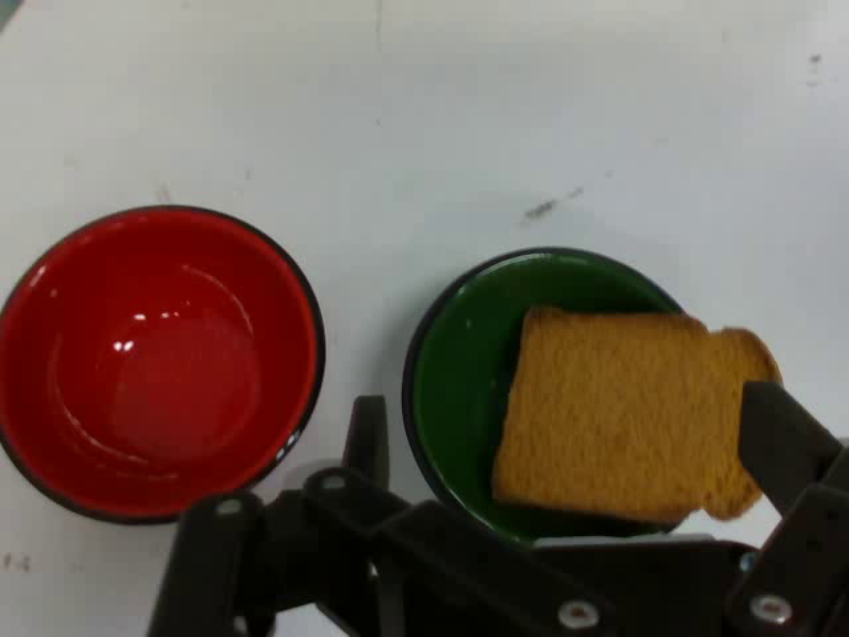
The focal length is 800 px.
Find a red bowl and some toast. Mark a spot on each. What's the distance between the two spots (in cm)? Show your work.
Red bowl: at (159, 360), depth ~ 42.8 cm
Toast: at (625, 413), depth ~ 37.9 cm
Difference across the image ~ 23.6 cm
Depth difference = 42.8 - 37.9 = 4.9 cm
Distance = sqrt(difference across the image**2 + depth difference**2) = sqrt(23.6**2 + 4.9**2) = 24.1 cm
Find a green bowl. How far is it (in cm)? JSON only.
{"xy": [458, 360], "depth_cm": 41.2}
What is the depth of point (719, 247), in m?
0.479
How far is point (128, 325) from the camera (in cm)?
42.6
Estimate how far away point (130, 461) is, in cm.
40.6
